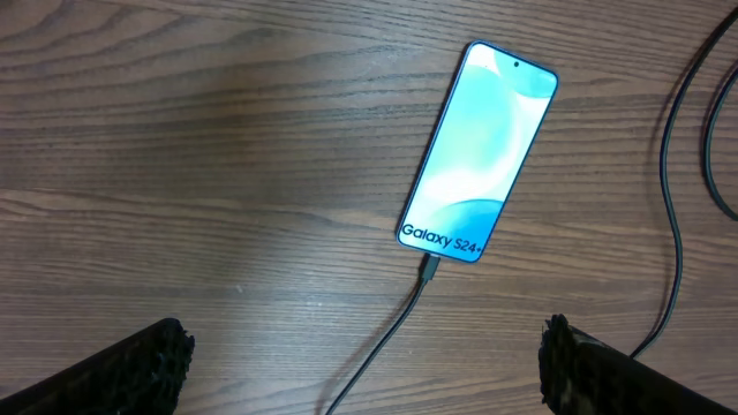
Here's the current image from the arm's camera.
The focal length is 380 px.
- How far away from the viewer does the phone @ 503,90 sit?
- approximately 27.4 cm
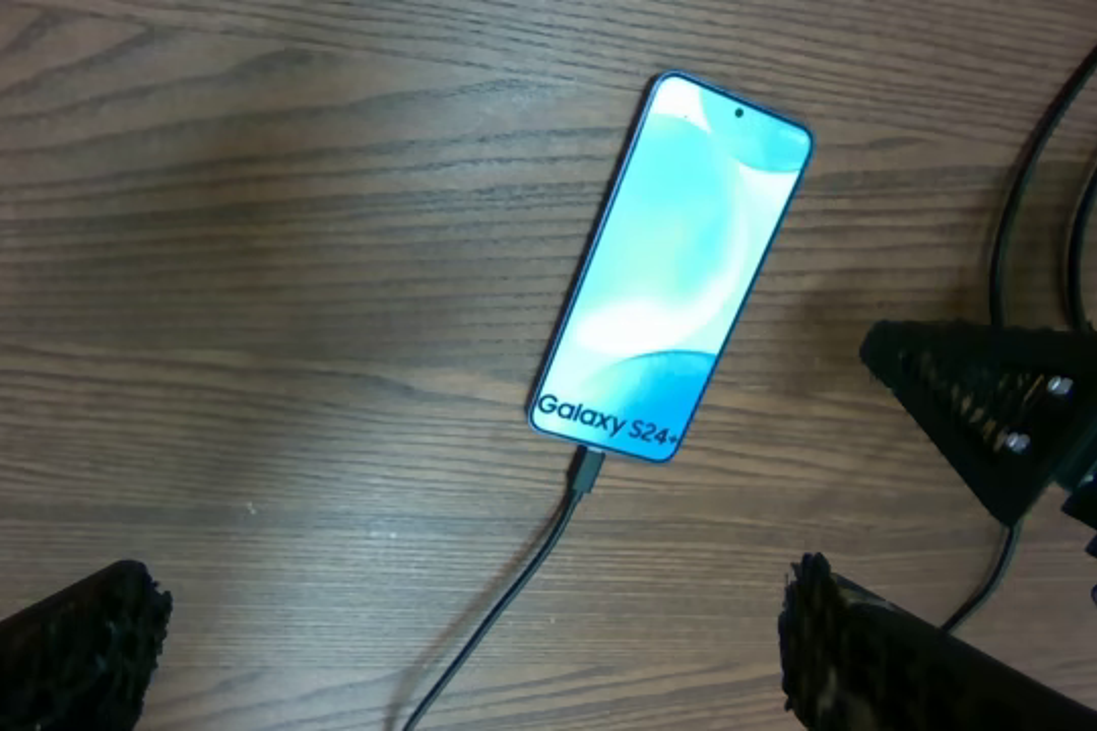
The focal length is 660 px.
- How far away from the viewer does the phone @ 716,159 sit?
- approximately 27.4 cm
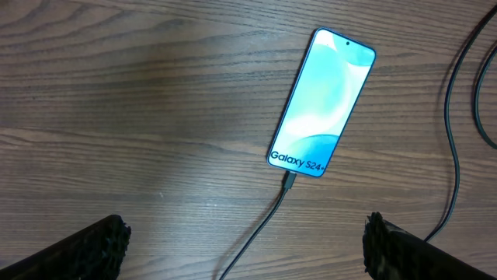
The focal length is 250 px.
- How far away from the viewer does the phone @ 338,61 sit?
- approximately 27.4 cm
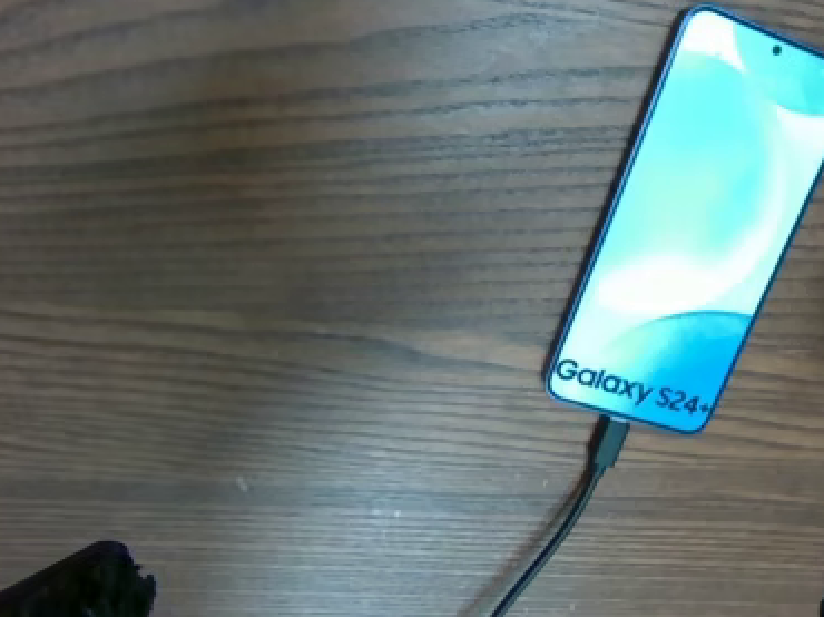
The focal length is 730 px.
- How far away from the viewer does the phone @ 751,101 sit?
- approximately 27.4 cm
